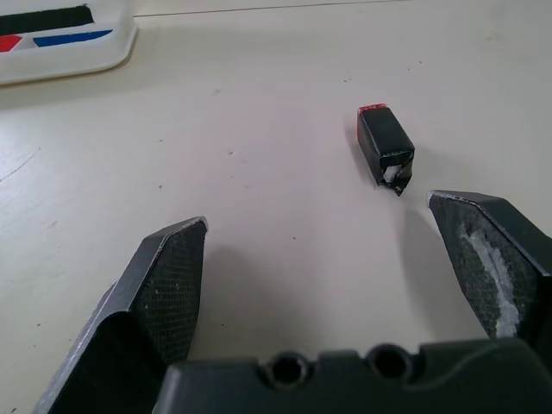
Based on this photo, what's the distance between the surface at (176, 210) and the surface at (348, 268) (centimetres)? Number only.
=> 6.4
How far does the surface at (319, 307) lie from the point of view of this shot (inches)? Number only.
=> 3.8
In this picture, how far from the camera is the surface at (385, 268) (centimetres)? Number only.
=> 10.2
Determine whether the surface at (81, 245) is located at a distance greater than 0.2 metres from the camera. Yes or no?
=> No.
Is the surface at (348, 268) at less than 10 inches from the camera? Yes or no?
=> Yes.
